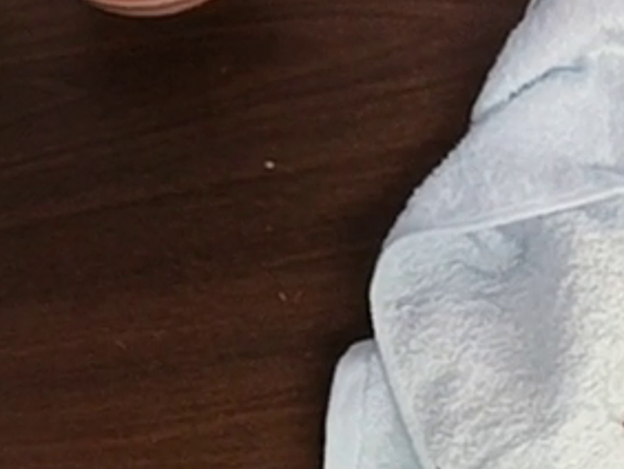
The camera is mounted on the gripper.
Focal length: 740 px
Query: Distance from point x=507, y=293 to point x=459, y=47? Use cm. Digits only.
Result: 12
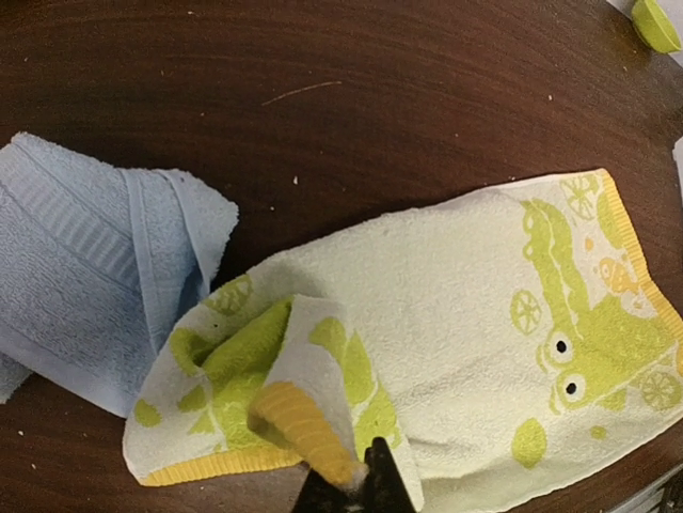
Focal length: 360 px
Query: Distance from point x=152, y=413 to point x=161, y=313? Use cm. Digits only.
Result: 5
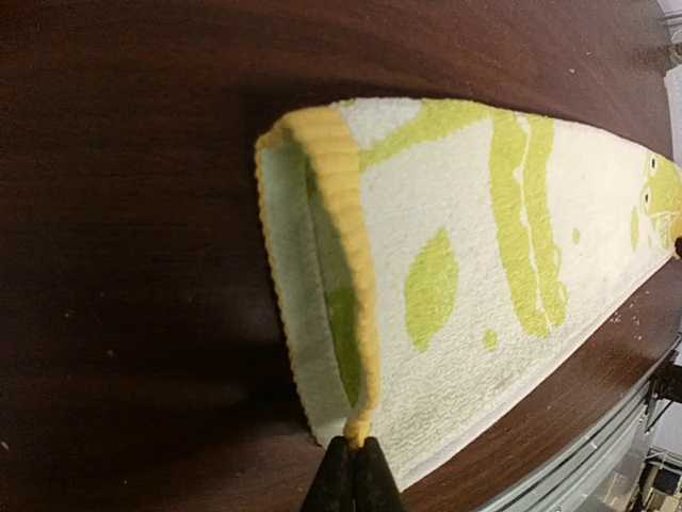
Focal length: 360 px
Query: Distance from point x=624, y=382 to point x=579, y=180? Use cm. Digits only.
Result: 28
